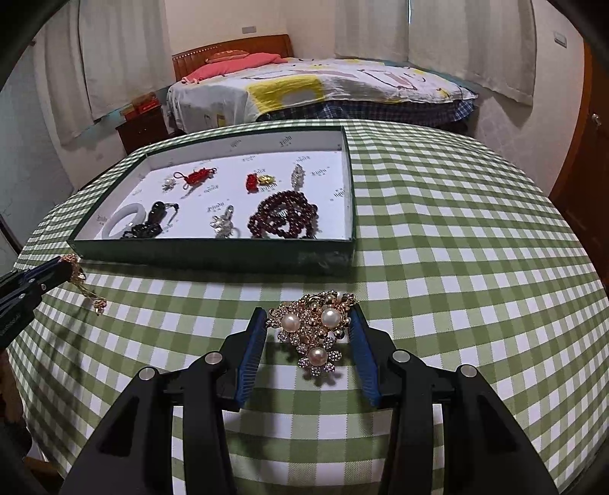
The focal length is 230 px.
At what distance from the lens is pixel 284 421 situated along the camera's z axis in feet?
0.329

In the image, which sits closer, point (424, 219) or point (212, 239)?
point (212, 239)

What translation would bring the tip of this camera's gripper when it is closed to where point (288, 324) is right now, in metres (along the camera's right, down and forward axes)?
(-0.010, -0.005, -0.025)

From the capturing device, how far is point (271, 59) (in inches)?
62.05

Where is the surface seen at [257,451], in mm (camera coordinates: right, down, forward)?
(-26, 103, 88)

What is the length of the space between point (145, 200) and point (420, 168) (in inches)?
14.34

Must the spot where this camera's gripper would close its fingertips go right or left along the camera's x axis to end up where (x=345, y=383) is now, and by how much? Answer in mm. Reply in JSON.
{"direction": "right", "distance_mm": 20}

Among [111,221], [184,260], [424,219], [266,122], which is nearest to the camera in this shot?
[184,260]

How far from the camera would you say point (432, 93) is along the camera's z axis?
0.784m

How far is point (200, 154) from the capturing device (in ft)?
0.999

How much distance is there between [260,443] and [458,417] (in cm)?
9.7

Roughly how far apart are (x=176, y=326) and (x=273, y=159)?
0.753 ft

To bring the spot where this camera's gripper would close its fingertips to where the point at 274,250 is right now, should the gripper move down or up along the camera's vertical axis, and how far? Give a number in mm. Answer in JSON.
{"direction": "up", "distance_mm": 39}

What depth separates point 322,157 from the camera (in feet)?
0.908

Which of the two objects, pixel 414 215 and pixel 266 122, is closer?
pixel 414 215

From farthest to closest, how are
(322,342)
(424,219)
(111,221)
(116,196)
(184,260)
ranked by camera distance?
(116,196) > (111,221) > (424,219) > (184,260) > (322,342)

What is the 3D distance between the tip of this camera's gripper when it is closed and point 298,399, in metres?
0.047

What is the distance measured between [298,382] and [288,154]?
10.48 inches

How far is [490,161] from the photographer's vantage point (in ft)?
0.955

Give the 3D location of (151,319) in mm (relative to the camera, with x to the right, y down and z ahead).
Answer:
(-118, 49, 143)

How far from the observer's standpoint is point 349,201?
6.76 inches

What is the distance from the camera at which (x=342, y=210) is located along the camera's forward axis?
0.668 feet

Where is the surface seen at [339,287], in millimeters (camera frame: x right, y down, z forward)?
(21, 22, 155)

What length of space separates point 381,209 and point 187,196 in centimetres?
21.7

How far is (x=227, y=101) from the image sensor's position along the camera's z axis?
1.752 feet

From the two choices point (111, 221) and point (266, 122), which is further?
point (266, 122)

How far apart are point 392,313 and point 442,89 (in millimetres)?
1306
